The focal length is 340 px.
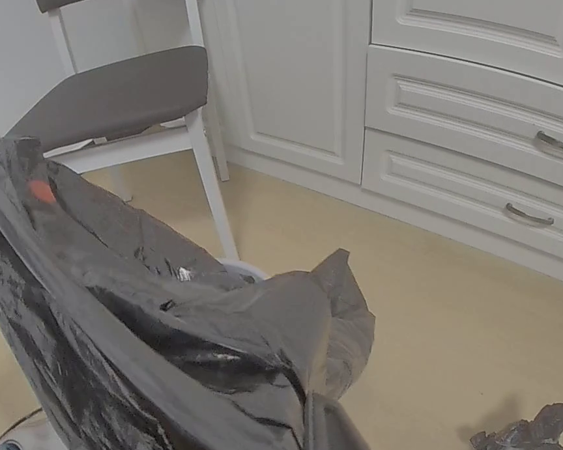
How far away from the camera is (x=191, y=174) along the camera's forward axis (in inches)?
43.90

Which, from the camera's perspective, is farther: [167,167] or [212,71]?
[167,167]

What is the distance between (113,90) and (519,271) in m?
0.978

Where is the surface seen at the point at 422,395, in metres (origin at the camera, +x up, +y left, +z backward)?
(-0.312, -0.256, -0.544)

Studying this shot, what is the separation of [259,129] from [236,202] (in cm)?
22.1

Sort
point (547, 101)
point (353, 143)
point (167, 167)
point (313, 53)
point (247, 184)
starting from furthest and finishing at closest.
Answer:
point (167, 167) > point (247, 184) > point (353, 143) > point (313, 53) > point (547, 101)

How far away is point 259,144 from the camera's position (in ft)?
3.187

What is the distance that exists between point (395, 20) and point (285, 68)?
0.286 m

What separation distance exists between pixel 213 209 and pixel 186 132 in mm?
175

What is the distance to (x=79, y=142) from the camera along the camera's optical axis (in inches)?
18.97

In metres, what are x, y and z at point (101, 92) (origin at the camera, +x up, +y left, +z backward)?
(0.252, 0.346, -0.576)

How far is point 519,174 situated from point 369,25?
1.358 ft

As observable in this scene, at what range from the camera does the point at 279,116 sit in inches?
33.73

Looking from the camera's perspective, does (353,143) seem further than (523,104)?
Yes

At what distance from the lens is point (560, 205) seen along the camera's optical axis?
21.85 inches

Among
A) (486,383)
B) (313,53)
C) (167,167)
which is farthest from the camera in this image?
(167,167)

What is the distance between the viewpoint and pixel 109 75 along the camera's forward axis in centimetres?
64.9

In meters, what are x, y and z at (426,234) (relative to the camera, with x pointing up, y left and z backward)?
(-0.025, -0.373, -0.821)

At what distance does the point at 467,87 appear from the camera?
1.736 ft

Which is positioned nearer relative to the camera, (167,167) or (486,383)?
(486,383)

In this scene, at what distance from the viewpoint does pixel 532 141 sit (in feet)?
1.684

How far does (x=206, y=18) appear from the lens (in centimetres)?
76.5

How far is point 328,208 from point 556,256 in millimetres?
591
